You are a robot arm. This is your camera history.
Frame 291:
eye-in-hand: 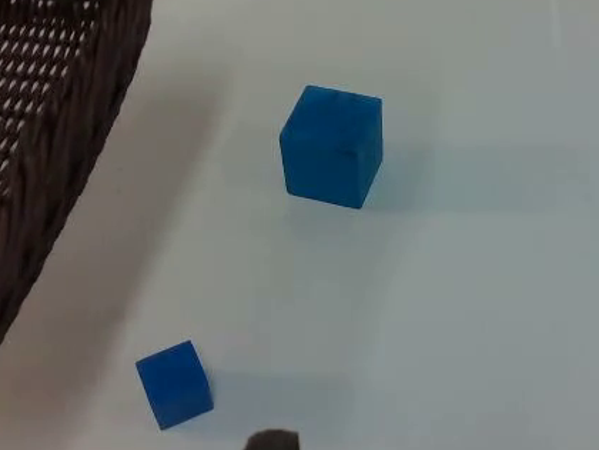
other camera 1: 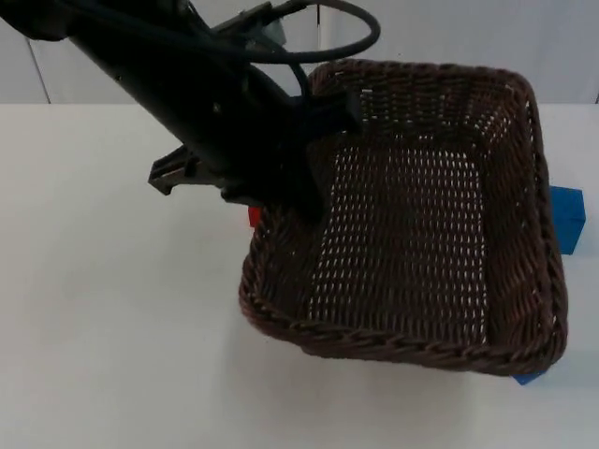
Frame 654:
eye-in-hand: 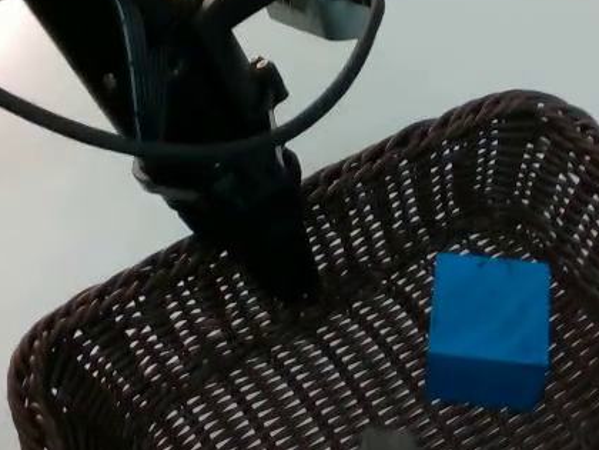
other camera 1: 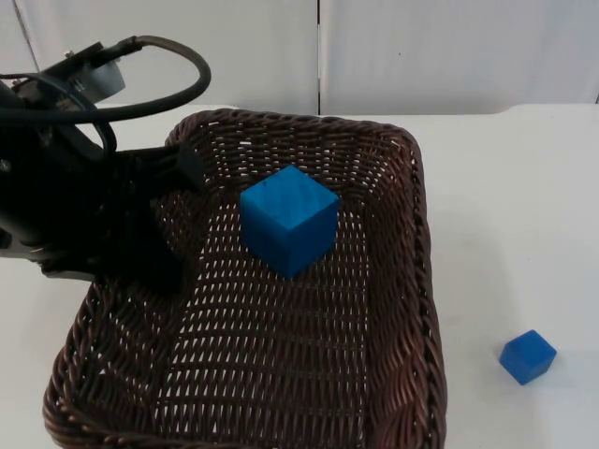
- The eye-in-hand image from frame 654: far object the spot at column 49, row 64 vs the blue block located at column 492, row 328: The spot at column 49, row 64.
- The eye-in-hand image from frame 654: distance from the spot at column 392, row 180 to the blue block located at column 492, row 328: 115 mm.
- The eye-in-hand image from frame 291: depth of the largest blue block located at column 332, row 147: 496 mm.
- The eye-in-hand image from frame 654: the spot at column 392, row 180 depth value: 510 mm.
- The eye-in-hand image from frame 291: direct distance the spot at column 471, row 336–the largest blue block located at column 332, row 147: 132 mm.
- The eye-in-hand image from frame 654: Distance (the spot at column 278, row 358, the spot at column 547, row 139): 207 mm.
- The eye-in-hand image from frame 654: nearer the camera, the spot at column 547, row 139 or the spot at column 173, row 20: The spot at column 173, row 20.
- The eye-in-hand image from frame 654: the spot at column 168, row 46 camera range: 335 mm.
